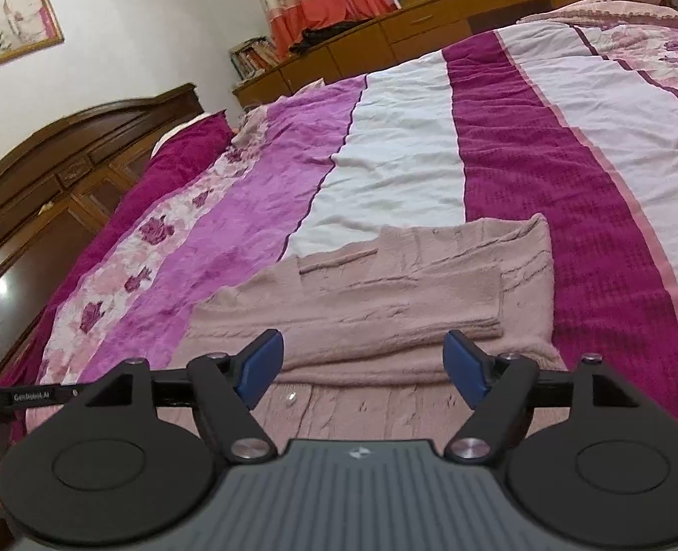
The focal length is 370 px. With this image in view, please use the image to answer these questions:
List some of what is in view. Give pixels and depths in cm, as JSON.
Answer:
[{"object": "pink pillow", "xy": [611, 6], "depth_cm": 62.9}, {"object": "dark wooden headboard", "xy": [48, 177], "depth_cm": 115.4}]

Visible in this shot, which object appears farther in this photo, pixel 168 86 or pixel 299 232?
pixel 168 86

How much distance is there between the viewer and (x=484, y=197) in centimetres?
43.4

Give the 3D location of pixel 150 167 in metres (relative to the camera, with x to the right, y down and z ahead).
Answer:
(-0.750, -0.410, 1.293)

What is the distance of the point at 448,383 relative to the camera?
26.6 cm

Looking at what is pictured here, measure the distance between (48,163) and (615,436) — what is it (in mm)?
1755

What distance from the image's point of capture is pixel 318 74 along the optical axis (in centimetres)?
230.3

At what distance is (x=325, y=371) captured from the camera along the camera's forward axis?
324 millimetres

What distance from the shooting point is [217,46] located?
94.79 inches

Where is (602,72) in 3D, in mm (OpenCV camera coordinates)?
(524, -400, 523)

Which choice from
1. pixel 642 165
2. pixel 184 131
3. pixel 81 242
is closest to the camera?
pixel 642 165

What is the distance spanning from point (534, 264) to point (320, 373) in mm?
213

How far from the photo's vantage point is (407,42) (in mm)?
2051

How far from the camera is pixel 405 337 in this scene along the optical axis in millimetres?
302

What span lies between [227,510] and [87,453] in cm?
2.9

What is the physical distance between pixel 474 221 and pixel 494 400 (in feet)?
1.137

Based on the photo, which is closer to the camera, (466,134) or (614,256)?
(614,256)

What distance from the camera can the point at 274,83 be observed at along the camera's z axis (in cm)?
242.6
